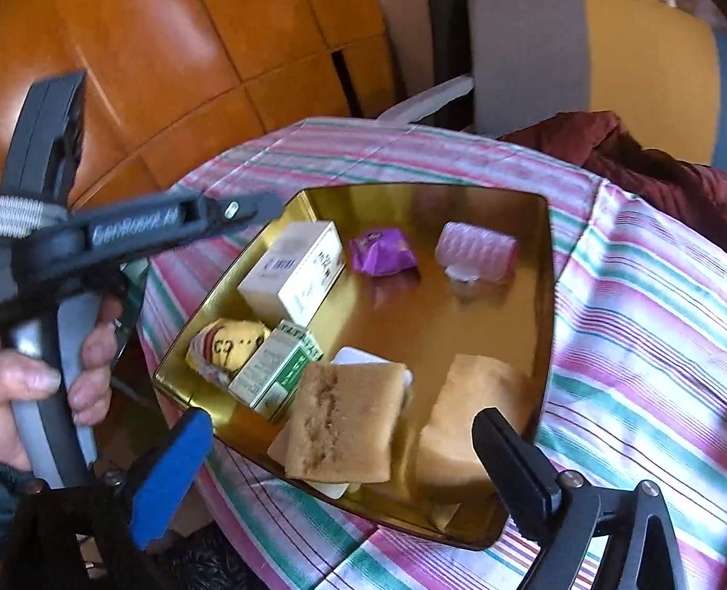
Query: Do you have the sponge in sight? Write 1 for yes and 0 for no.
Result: 1
